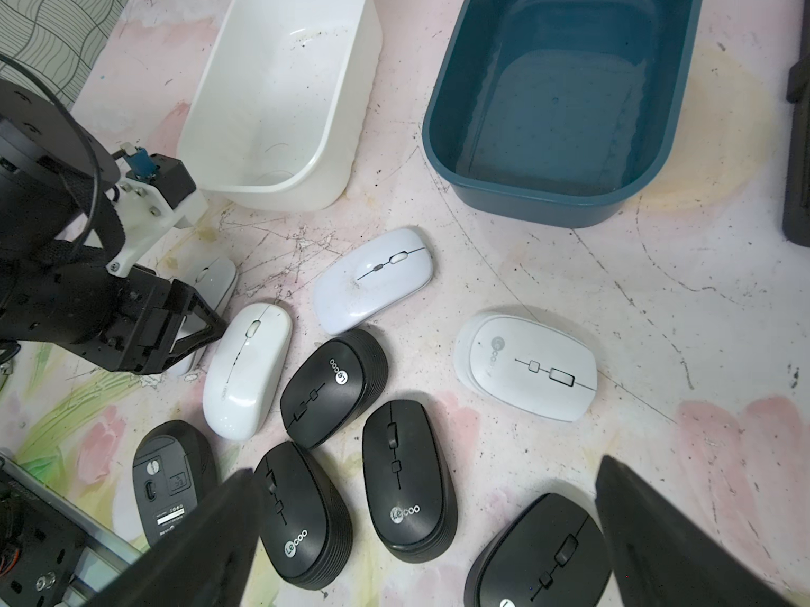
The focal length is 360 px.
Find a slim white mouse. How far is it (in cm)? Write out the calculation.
Location: (245, 370)
Endpoints: (212, 360), (278, 379)
Size in the image = sqrt((278 - 212)^2 + (379 - 360)^2) = 69 px
Actual size ≈ 5.8 cm
Distance = focal length * actual size / size in the image = 360 * 5.8 / 69 = 30.3 cm
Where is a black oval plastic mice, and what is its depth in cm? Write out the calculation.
Location: (407, 478)
Endpoints: (366, 491), (449, 471)
Size in the image = sqrt((449 - 366)^2 + (491 - 471)^2) = 85 px
Actual size ≈ 6.0 cm
Distance = focal length * actual size / size in the image = 360 * 6.0 / 85 = 25.4 cm
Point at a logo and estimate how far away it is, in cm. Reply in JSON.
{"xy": [291, 544], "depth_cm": 24.9}
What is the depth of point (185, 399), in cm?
33.9
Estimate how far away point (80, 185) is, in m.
0.18
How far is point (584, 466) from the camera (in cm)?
24.2
